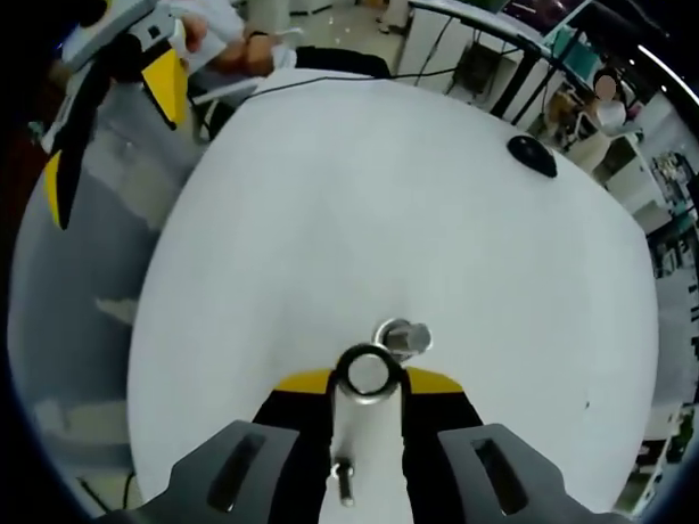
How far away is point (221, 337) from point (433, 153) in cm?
30.5

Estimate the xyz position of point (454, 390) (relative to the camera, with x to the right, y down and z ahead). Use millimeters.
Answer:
(41, 50, 78)

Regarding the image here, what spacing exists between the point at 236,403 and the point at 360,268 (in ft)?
0.538

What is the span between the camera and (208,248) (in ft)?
0.678

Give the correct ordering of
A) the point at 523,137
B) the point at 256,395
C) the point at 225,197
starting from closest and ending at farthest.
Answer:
the point at 256,395 → the point at 225,197 → the point at 523,137

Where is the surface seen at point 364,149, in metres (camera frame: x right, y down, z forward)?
(0.017, -0.129, 0.257)

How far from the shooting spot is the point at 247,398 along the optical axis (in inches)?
6.56

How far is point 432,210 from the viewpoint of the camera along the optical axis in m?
0.237

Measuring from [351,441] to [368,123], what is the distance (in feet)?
1.141

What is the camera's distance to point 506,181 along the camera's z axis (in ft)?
0.870

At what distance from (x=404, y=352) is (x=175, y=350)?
202mm

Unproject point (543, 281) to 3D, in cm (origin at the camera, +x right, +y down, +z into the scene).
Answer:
(23.3, 2.4, 22.1)

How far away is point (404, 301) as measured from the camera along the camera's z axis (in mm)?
204

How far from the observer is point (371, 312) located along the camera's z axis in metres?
0.199

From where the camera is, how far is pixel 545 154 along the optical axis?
26.5 cm

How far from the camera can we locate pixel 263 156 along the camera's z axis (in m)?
0.246

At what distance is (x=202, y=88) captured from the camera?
50.3 centimetres

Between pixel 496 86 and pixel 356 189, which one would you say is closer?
pixel 356 189

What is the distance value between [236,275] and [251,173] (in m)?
0.115

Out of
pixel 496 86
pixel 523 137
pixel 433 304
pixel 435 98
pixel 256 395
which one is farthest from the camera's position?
pixel 496 86

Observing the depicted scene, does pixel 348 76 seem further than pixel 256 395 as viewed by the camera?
Yes

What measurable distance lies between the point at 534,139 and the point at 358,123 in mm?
290

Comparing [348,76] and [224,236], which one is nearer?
[224,236]
